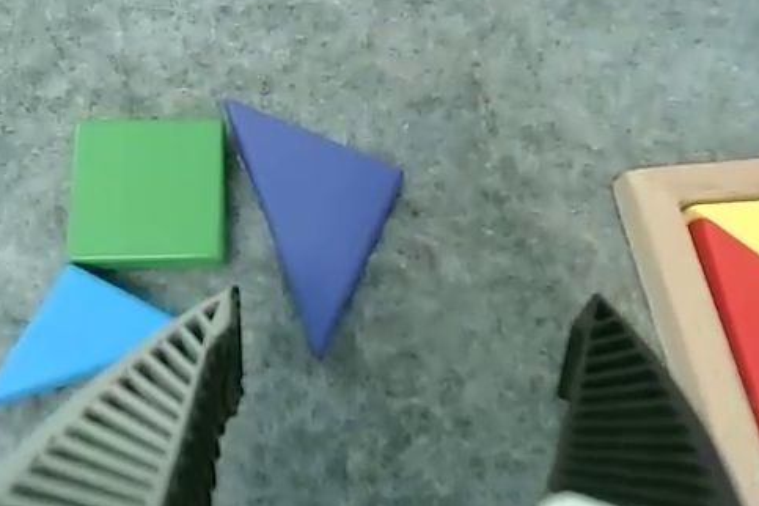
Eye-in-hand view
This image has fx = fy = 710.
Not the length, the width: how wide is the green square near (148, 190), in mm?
36 mm
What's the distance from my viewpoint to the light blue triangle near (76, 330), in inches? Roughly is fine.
6 in
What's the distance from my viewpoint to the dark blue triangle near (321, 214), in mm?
164 mm
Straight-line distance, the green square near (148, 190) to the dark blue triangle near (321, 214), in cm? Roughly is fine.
4 cm
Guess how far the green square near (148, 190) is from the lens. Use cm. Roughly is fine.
16 cm
